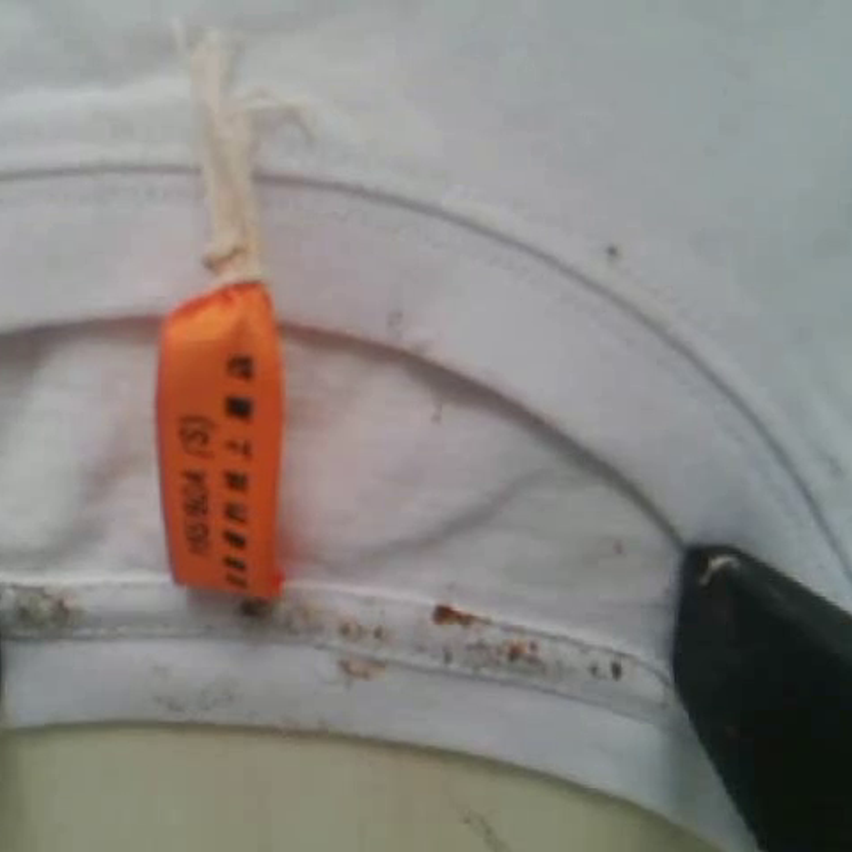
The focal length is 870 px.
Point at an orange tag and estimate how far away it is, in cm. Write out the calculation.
Position in the image: (228, 442)
Edge pixels: (158, 440), (281, 440)
Apparent size = 281 − 158 = 123 px
Actual size ≈ 1.6 cm
Distance = focal length × actual size / apparent size = 870 × 1.6 / 123 = 11.3 cm
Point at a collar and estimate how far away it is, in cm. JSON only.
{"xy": [506, 284], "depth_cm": 11.4}
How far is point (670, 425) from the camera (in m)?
0.119
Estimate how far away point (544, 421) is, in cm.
11.9
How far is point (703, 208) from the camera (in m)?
0.112
